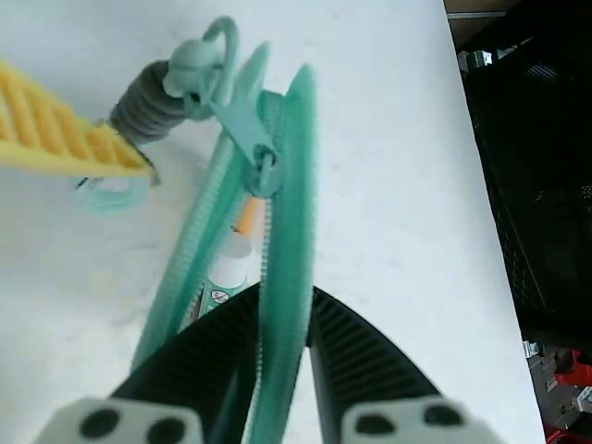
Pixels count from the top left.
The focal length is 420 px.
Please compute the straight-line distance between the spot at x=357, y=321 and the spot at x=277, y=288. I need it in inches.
1.0 in

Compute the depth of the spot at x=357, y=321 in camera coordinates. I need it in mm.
117 mm

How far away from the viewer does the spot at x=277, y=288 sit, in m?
0.122 m

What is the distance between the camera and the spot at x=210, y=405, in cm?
8.3 cm

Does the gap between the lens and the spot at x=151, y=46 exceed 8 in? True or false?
true

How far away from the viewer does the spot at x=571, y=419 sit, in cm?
175.9 cm

